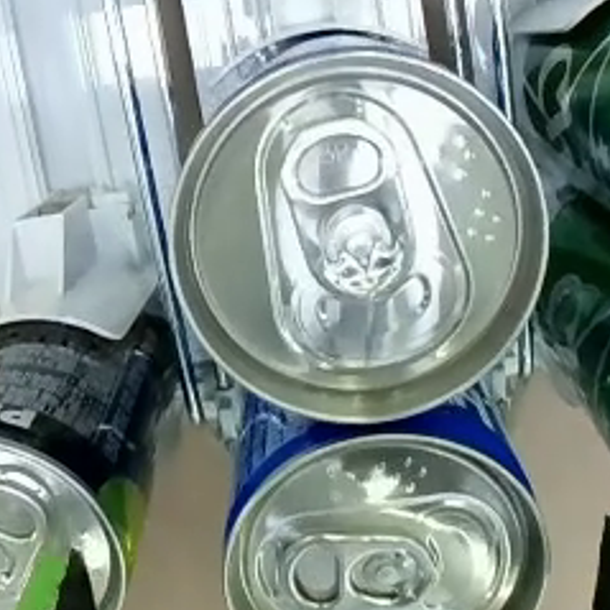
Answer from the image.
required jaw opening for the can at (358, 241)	0.051 meters
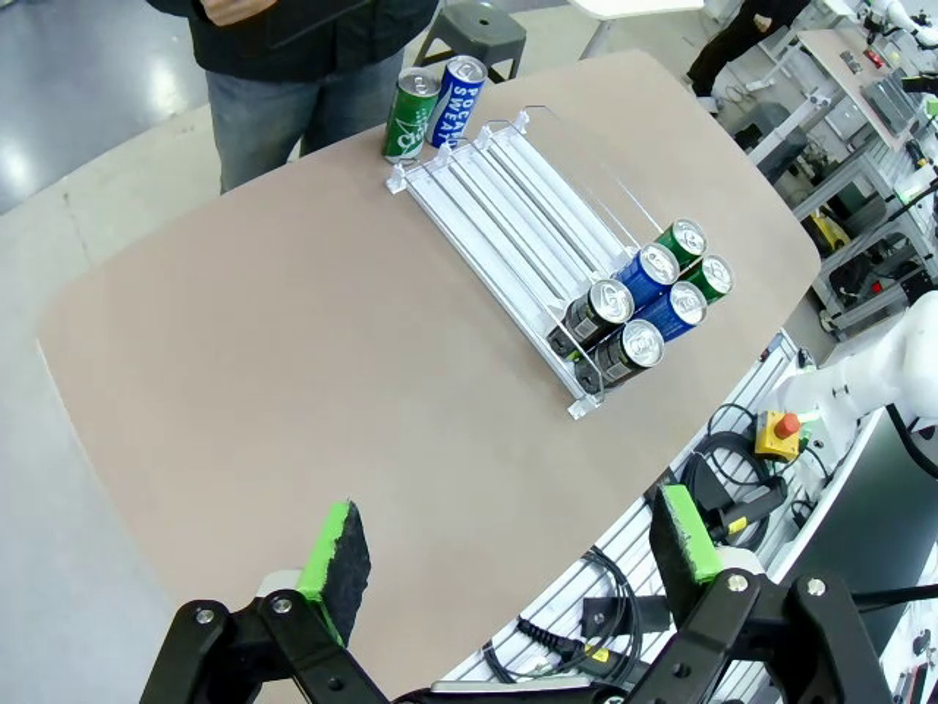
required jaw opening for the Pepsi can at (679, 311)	0.045 meters
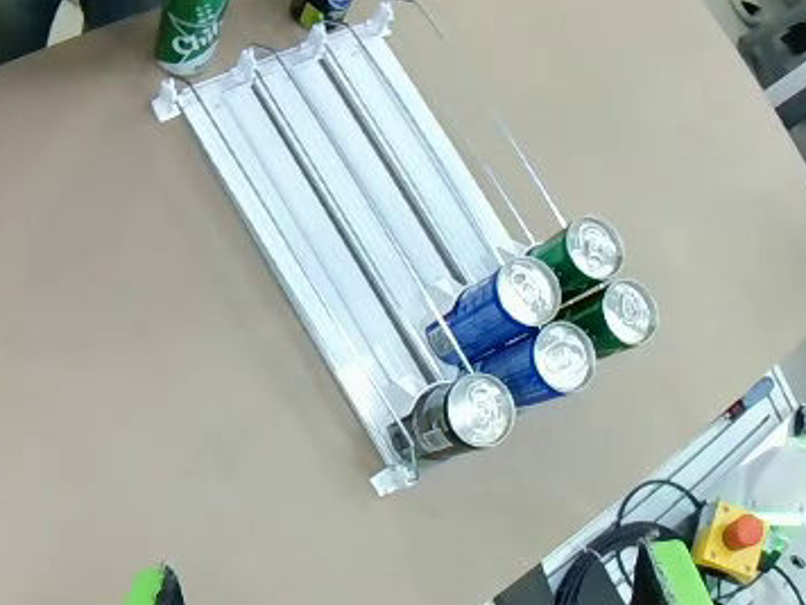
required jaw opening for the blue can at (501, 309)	0.048 meters
